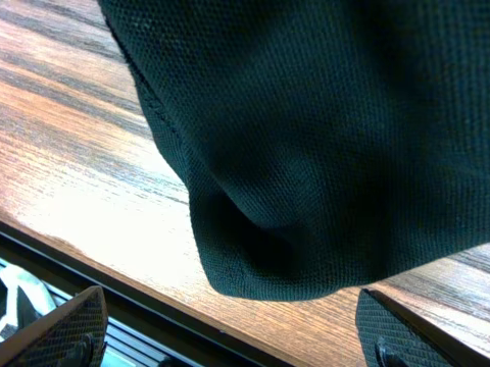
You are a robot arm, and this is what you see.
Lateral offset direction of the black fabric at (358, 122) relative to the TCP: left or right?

right

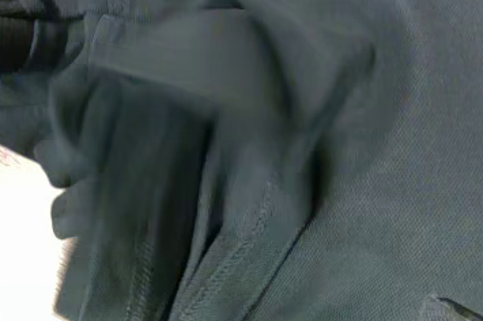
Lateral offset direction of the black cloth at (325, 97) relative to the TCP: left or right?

right

